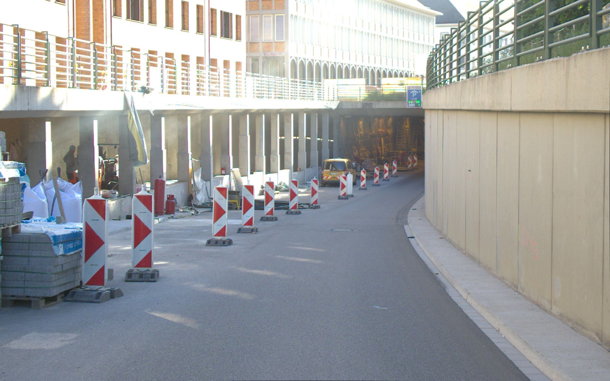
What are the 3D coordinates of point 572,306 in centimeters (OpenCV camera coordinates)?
(252, 111, 1015)

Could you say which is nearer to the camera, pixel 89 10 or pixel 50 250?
pixel 50 250

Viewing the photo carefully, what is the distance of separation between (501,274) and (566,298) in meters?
4.61

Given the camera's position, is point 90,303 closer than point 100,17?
Yes

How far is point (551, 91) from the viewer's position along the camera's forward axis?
35.1 feet

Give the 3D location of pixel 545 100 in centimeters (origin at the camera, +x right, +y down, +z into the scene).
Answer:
(247, -88, 1111)

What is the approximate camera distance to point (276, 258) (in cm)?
1909

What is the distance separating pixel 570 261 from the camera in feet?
33.8

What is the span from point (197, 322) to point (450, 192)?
575 inches

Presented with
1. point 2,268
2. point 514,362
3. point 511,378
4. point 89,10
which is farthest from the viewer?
point 89,10

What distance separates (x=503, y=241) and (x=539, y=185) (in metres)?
3.01

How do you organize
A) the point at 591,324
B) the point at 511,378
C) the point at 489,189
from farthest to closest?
the point at 489,189, the point at 591,324, the point at 511,378

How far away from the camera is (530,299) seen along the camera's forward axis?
40.3ft

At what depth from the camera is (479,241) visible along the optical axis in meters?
18.0

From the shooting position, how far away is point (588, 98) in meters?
9.14

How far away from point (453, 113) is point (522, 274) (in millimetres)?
11826

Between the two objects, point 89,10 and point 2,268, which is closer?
point 2,268

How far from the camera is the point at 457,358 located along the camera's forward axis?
9011mm

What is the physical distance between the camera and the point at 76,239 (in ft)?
41.3

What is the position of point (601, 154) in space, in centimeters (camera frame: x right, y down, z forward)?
(249, -27, 907)

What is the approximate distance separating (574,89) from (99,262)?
5.90 metres

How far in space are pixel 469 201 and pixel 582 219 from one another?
9.79 m

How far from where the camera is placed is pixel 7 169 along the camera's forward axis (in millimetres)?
11319
